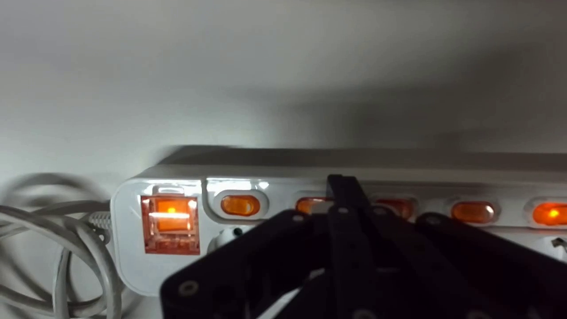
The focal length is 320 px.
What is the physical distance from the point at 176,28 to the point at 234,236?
0.409 ft

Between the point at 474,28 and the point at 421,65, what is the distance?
34 mm

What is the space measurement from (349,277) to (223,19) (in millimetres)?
161

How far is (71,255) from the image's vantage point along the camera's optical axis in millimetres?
228

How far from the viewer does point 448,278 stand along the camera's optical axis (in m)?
0.084

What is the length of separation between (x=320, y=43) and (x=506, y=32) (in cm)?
10.2

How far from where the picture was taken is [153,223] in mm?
182

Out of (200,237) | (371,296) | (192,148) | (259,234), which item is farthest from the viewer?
(192,148)

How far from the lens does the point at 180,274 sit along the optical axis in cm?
9.1

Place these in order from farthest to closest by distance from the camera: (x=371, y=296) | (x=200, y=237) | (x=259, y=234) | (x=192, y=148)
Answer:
(x=192, y=148), (x=200, y=237), (x=259, y=234), (x=371, y=296)

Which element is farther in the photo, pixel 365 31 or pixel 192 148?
pixel 192 148

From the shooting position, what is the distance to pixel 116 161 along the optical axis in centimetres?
21.0

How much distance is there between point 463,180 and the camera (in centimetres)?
16.7

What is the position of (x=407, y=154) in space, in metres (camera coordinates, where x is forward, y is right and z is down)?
(0.197, 0.073, -0.004)

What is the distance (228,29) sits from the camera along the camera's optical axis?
188 millimetres

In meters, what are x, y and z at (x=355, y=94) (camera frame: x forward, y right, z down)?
(0.191, 0.041, -0.040)

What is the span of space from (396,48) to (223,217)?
0.136 m

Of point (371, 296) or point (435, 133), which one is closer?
point (371, 296)

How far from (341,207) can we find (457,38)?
12.5 centimetres

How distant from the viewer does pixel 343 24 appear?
0.603ft

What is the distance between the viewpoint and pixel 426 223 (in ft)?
0.391

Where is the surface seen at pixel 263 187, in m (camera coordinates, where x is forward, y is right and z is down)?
(0.174, -0.013, 0.014)

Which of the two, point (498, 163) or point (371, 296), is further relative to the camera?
point (498, 163)
